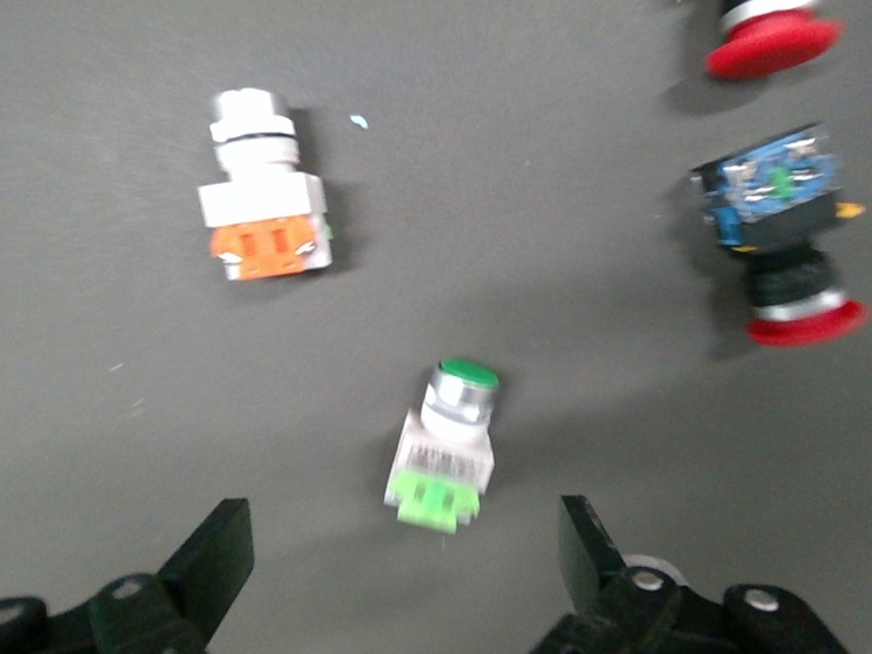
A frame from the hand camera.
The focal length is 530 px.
**Cutting away the image from the bottom up, is the grey-white orange-topped button at (265, 203) gone before the grey-white green-topped button at (442, 455)?**
No

**Would a leftward sideways sweep of the gripper, in the camera's view, be the direction that could clip the grey-white orange-topped button at (265, 203)?**
Yes

**In the camera image, the grey-white green-topped button at (442, 455) is present on which side of the grey-white orange-topped button at (265, 203): left or right?**
Right

